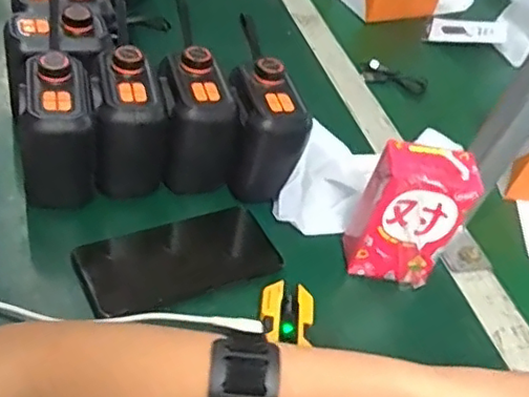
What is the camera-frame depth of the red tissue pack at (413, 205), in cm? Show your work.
Edge pixels: (443, 148), (382, 280)
Physical size across the view: about 11.1 cm
Size in pixels = sqrt((443 - 382)^2 + (280 - 148)^2) = 145 px
Focal length: about 620 px
Distance = focal length * physical size / size in pixels = 620 * 11.1 / 145 = 47.5 cm
